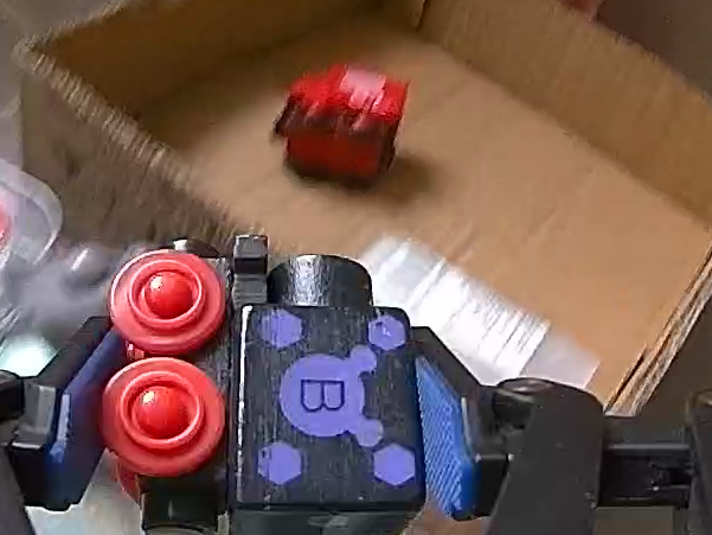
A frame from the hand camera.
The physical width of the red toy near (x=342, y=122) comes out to 0.051 m.
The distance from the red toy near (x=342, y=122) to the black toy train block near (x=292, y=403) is 0.266 m.
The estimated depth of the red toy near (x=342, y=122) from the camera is 0.380 m.
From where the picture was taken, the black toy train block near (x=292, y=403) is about 0.119 m away.
